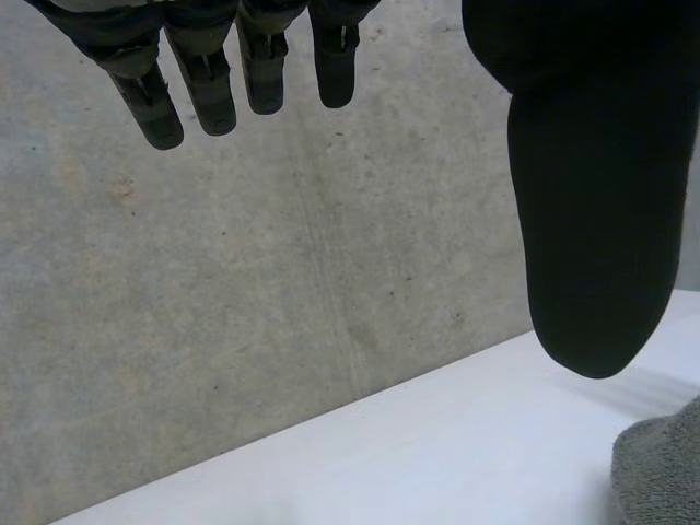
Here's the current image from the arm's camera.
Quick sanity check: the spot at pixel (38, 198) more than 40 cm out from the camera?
Yes.
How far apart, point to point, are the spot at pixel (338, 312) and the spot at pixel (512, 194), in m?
0.39 m.
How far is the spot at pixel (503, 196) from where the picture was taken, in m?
0.78 m.
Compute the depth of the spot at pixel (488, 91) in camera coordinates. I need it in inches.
30 in.
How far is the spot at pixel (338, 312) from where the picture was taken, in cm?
69 cm.
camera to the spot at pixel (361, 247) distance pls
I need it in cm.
70 cm.
